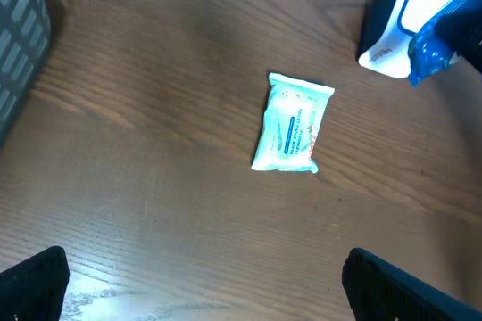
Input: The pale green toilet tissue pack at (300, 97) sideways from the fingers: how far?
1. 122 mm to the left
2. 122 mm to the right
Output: 2
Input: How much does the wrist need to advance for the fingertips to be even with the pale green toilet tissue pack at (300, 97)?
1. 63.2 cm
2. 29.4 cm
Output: 2
